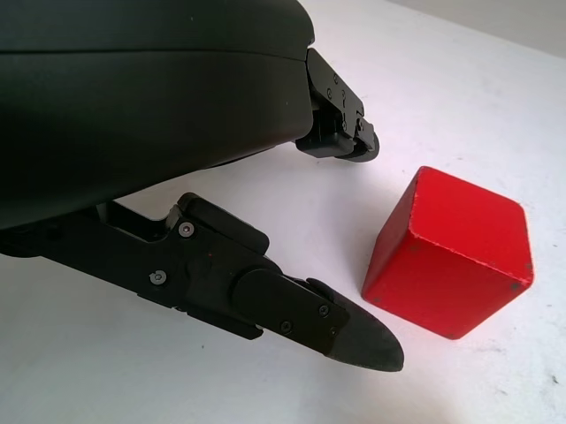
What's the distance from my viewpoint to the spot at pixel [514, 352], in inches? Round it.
Around 7 inches

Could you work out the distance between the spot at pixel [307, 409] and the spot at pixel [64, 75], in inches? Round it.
Around 5 inches

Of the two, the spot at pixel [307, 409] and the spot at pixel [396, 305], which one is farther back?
The spot at pixel [396, 305]

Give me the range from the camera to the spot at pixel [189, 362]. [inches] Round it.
Around 5 inches

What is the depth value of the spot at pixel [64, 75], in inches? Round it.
Around 2 inches

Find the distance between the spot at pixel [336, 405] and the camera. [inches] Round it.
Around 5 inches

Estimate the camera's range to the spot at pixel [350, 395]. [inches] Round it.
Around 6 inches

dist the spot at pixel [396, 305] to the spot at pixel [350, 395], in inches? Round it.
Around 2 inches

